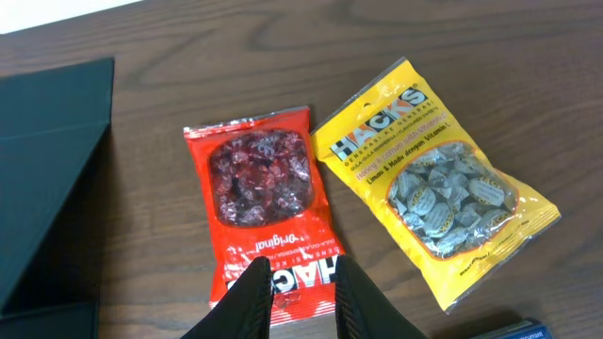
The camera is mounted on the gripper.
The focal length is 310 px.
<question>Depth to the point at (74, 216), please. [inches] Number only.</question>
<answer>11.1</answer>
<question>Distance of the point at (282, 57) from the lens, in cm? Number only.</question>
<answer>30.3</answer>
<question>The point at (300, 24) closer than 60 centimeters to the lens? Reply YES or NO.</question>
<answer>YES.</answer>
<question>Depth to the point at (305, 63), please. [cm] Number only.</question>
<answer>29.8</answer>
